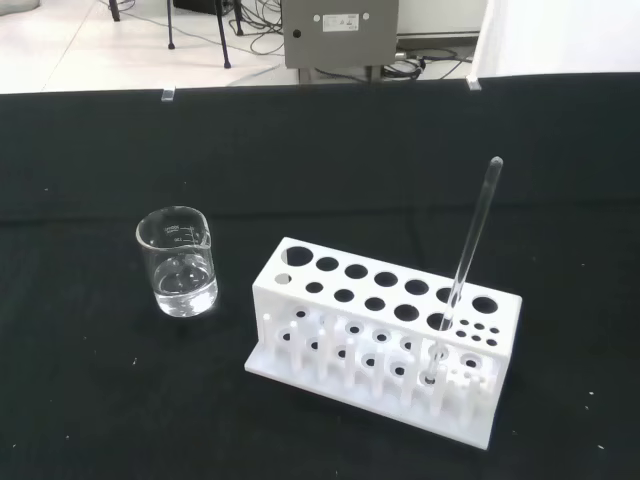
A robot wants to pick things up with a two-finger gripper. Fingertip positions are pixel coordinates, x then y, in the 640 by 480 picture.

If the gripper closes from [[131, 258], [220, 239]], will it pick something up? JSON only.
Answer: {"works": true}

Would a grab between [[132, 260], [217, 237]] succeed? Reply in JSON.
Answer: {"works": true}

